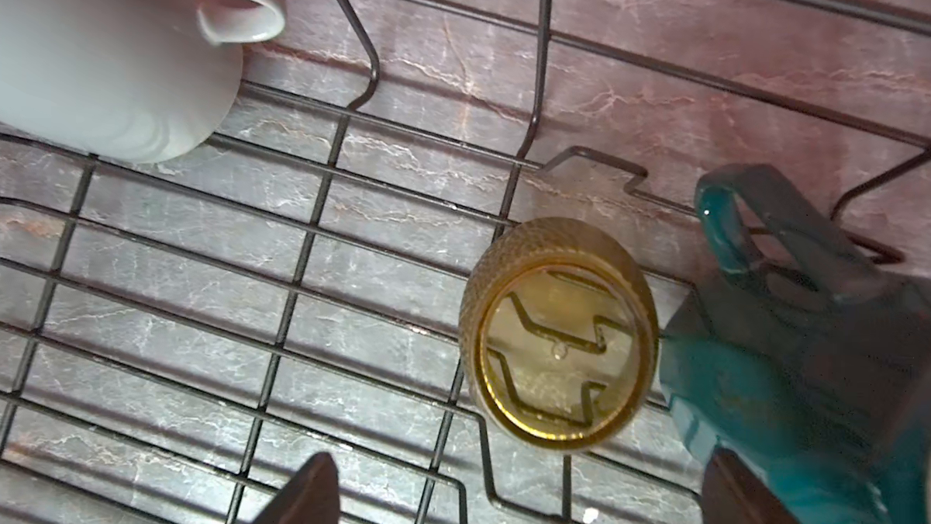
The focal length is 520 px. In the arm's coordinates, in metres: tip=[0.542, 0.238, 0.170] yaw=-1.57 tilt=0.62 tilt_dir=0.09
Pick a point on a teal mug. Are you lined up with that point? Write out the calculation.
Teal mug: at (907, 419)
Going straight down, the gripper lands at: (528, 355)
Gap right in the image ≈ 0.079 m
Gap up in the image ≈ 0.008 m, after correcting for the viewing angle (in raw pixels, the point is below the landing spot)
Image right, in the arm's axes = (cos(yaw), sin(yaw)) = (cos(-1.57), sin(-1.57)) = (0.001, -1.000)
Image up, in the arm's axes = (-sin(yaw), cos(yaw)) = (1.000, 0.001)
Move = gap right * image right + gap up * image up = 0.079 * (0.001, -1.000) + 0.008 * (1.000, 0.001) = (0.008, -0.079) m
New position = tip + move = (0.542, 0.238) + (0.008, -0.079) = (0.550, 0.159) m
Length of the move = sqrt(0.008^2 + (-0.079)^2) = 0.079 m
Lined up (within 0.02 m)? 0.079 >= 0.02, so no
